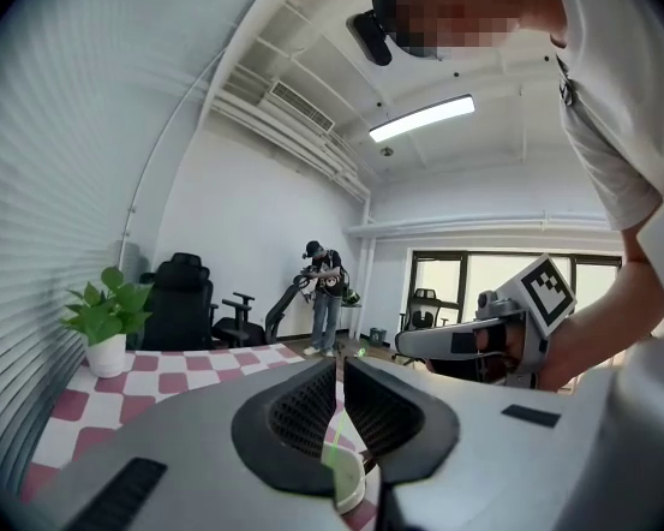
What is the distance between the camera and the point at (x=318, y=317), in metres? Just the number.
2.195

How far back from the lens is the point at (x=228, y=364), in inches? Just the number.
14.9

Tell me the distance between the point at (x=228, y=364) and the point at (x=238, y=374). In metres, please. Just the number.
0.048

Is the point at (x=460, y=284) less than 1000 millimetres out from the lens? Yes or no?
No.

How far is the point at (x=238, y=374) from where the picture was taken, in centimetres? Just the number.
35.2

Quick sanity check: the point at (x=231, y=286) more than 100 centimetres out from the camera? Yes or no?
Yes.

